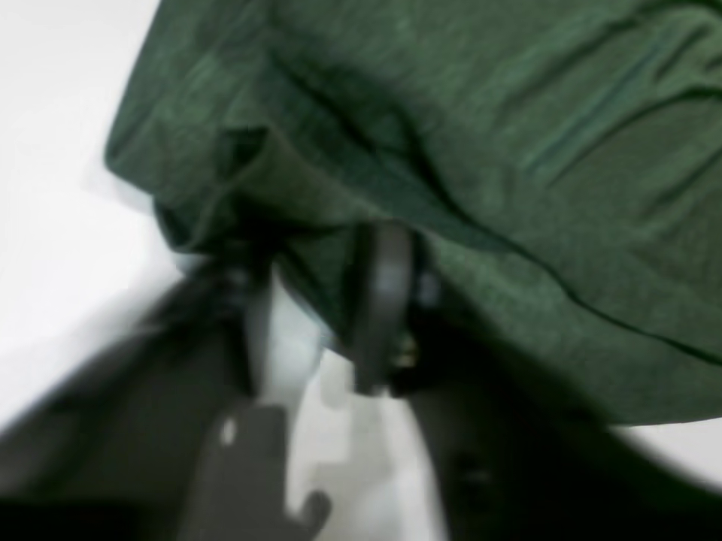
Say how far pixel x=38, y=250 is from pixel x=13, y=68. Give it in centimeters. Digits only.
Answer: 4.4
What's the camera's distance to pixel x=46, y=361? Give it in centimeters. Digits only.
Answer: 9.2
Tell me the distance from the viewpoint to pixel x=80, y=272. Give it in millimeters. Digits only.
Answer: 96
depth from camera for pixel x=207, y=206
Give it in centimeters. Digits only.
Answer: 10.3
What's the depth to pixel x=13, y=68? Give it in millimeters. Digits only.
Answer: 91
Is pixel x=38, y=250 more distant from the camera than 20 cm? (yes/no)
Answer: No.
